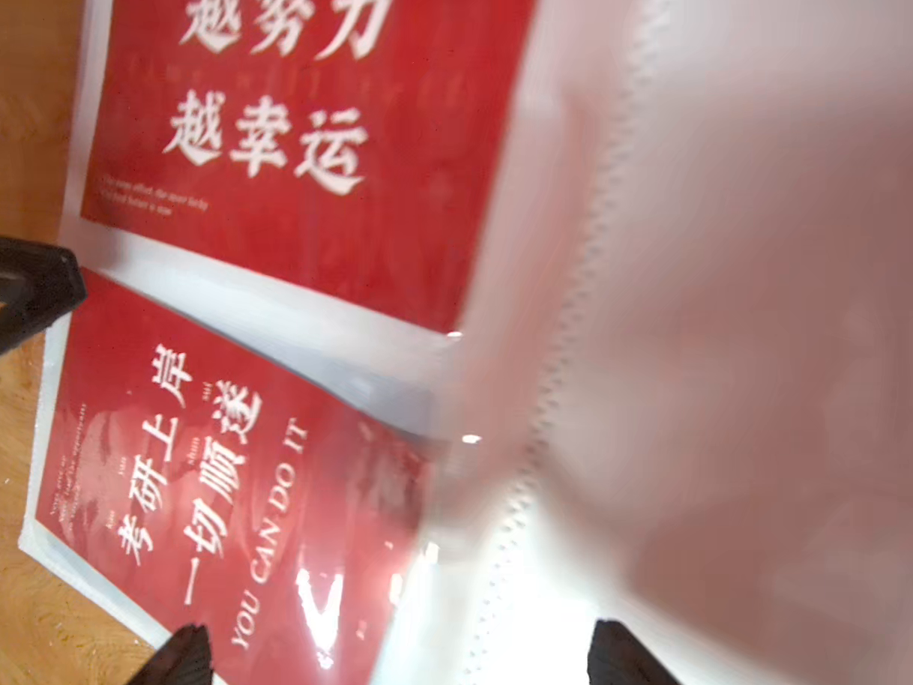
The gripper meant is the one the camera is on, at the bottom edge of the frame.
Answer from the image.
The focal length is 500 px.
Question: Do I correct left or right to get aligned with the red card at (230, 493)?
Answer: Left

Question: Is the red card at (230, 493) still farther away than 0.03 m along the line the tool tip is pointing?
Answer: Yes

